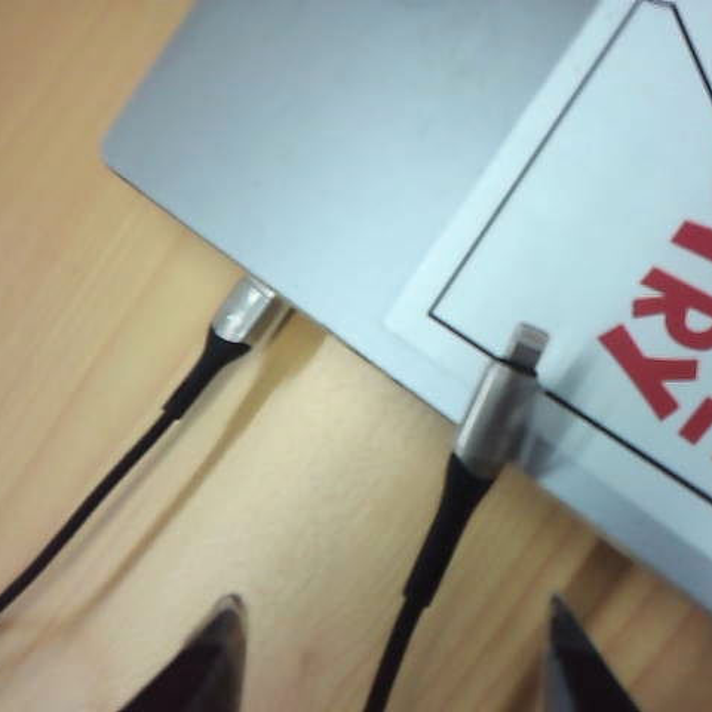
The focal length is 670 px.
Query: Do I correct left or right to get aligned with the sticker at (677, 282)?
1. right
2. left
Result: 1
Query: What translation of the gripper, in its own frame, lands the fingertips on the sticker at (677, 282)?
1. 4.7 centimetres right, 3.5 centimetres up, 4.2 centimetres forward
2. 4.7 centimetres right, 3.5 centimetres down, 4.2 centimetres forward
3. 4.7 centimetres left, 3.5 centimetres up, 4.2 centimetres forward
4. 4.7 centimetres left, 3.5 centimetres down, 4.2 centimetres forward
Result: 1
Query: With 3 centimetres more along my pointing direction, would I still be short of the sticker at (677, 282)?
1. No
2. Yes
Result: 2
